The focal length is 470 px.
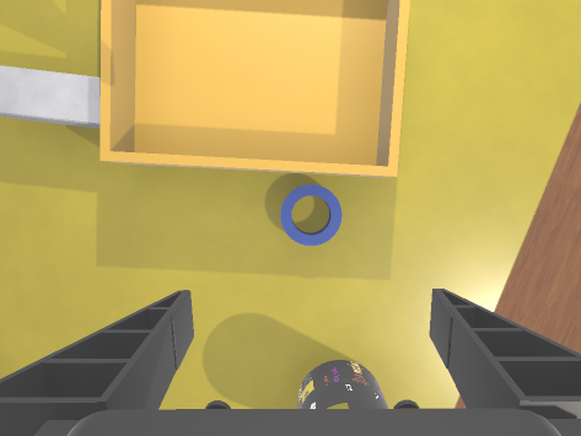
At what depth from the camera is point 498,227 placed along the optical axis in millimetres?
399

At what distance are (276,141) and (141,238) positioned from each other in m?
0.14

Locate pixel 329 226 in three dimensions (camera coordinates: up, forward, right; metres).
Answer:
(-0.007, 0.381, 0.032)

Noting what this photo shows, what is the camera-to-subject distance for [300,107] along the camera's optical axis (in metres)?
0.39

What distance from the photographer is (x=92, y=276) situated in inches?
15.92

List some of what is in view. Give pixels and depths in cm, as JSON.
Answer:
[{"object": "bin", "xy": [254, 54], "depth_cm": 38.8}, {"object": "block", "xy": [43, 96], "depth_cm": 35.8}]

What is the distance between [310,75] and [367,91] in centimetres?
4.9

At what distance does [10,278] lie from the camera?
40.5cm

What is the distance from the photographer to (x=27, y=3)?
39.0cm

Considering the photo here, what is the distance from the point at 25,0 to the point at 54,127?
0.330ft

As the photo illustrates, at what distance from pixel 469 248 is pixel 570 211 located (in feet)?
3.22

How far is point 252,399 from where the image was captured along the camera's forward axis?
0.41 metres

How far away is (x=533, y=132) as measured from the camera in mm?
393

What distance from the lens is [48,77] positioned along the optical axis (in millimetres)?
357

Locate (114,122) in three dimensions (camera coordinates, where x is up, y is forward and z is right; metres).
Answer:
(0.069, 0.350, -0.127)
